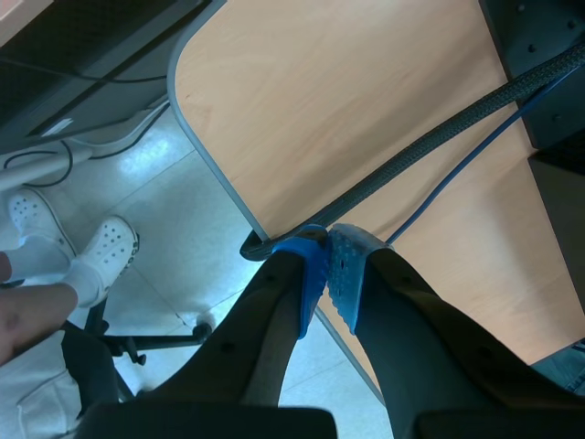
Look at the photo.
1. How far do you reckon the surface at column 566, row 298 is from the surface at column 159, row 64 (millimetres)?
671
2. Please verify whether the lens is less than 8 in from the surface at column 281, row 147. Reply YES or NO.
NO
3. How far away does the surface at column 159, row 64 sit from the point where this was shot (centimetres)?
62
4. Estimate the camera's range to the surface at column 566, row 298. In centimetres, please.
36
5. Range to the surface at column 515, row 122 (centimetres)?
29
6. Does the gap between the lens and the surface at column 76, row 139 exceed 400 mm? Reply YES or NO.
YES
